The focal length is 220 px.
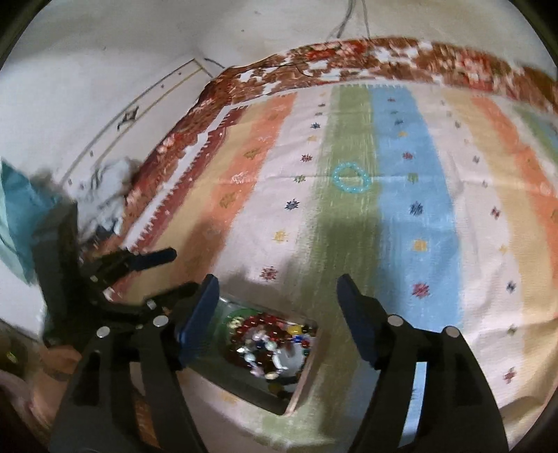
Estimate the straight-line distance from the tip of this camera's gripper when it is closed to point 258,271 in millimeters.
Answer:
162

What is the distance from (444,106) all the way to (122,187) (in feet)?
3.147

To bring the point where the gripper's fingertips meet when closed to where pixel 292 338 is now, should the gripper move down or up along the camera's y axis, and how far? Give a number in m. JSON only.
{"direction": "down", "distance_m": 0.090}

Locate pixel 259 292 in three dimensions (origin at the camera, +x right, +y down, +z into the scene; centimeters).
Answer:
(-2.5, 8.7, 26.8)

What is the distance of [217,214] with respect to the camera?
38.5 cm

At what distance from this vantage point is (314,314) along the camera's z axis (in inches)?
9.11

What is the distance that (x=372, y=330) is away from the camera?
71 mm

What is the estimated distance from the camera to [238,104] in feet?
2.329

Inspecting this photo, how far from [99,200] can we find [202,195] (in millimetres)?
393

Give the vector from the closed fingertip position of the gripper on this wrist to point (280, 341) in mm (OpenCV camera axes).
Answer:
(1, 89, 79)

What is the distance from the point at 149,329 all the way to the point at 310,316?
0.198m

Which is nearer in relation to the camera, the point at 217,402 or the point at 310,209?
the point at 217,402

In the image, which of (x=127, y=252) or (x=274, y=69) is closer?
(x=127, y=252)

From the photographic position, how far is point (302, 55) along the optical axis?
29.81 inches

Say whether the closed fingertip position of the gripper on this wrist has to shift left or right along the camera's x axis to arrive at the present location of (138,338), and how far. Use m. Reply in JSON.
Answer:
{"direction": "left", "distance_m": 0.054}

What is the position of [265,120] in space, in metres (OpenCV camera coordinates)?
(-0.039, -0.294, 0.547)

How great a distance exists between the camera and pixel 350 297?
97mm

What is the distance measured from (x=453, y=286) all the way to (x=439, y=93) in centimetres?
54.4

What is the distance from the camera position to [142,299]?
12.82 inches

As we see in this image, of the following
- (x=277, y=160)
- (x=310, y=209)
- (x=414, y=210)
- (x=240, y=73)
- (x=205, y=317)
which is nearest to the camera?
(x=205, y=317)

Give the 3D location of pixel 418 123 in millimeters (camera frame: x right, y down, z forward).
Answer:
(295, -216, 345)

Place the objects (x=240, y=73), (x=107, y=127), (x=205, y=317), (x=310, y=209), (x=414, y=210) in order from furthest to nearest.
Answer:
(x=240, y=73) → (x=107, y=127) → (x=310, y=209) → (x=414, y=210) → (x=205, y=317)

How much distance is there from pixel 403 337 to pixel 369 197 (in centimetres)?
26.1

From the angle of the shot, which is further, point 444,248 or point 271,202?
point 271,202

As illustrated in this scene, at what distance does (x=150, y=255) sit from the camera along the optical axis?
210mm

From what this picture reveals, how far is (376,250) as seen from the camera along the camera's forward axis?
24.9 centimetres

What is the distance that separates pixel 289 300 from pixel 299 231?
0.100 m
